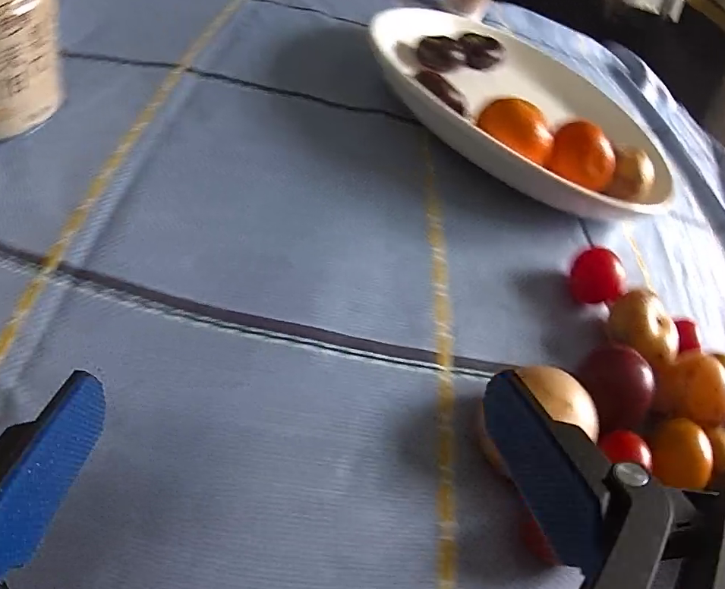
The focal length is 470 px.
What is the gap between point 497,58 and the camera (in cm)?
36.0

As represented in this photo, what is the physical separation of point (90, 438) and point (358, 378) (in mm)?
94

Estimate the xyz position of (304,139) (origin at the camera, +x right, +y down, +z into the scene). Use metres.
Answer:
(-0.031, -0.084, 0.241)

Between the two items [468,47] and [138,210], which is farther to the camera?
[468,47]

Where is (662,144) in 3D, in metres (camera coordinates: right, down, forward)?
(0.363, -0.162, 0.449)

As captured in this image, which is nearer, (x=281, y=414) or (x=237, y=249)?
(x=281, y=414)

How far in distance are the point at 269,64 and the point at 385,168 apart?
0.118 meters

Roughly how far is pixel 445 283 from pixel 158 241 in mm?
124

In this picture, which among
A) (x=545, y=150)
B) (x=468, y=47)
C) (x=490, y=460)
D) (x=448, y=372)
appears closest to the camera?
(x=490, y=460)

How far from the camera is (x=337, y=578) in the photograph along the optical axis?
0.389 feet

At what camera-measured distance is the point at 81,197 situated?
17.3 cm

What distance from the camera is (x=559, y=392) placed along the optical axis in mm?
151

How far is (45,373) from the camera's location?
4.97 inches

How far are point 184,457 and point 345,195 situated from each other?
144 millimetres

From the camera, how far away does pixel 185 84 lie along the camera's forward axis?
0.794 ft

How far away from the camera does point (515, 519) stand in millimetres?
146

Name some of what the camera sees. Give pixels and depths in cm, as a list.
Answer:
- can (1, 47): 13.8 cm

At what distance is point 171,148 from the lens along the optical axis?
207 mm
